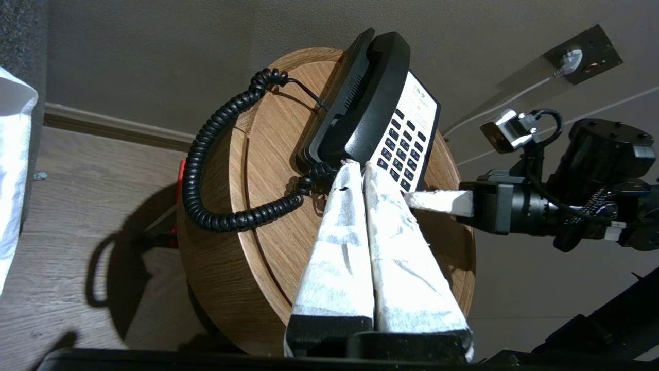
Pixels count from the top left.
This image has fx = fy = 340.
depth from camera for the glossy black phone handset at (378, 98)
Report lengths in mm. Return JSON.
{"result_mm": 346}
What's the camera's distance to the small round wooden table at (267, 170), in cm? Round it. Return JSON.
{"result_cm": 32}
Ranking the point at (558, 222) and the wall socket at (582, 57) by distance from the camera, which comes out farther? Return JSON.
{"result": "wall socket at (582, 57)"}
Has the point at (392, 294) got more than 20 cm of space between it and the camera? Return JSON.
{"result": false}
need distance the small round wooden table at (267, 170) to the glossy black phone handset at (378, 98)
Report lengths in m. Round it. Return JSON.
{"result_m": 0.14}
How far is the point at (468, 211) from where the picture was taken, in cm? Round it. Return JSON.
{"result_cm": 36}
